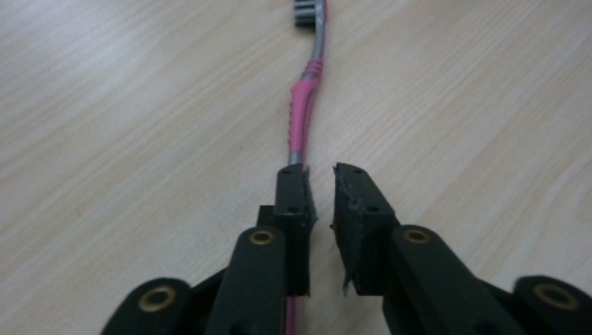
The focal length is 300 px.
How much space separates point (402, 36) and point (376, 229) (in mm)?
122

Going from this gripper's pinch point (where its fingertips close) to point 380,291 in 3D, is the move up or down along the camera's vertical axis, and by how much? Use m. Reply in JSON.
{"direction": "down", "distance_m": 0.025}

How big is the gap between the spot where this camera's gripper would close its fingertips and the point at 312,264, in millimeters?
31

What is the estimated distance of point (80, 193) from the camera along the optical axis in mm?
136

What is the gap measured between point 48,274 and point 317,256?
111 mm

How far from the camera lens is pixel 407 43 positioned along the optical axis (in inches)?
6.08

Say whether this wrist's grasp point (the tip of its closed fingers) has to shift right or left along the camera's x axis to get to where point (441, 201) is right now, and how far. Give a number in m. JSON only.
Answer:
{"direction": "right", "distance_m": 0.050}

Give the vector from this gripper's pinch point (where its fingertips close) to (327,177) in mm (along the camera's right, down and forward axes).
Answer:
(4, -3, 18)

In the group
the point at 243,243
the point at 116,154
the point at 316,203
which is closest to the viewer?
the point at 243,243

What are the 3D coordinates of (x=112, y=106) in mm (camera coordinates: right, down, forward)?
(-93, -31, 153)

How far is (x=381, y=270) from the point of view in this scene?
0.252ft

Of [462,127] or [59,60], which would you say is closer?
[462,127]

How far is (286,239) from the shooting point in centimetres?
7.7

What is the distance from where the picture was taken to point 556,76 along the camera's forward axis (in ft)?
0.465

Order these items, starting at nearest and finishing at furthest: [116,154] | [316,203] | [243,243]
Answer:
1. [243,243]
2. [316,203]
3. [116,154]

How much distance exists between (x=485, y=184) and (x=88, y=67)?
0.205 meters

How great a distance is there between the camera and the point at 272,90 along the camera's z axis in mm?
150

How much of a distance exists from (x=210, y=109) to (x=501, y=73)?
14.2cm

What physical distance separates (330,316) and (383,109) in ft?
0.301

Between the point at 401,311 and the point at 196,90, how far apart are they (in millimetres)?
134

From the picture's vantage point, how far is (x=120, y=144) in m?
0.145

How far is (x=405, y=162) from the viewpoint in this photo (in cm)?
13.1

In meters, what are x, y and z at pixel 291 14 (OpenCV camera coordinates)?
(-0.003, -0.085, 0.168)

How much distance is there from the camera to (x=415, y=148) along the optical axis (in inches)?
5.25

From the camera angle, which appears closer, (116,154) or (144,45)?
(116,154)

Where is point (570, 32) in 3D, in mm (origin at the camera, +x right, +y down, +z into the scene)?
(136, -67, 150)
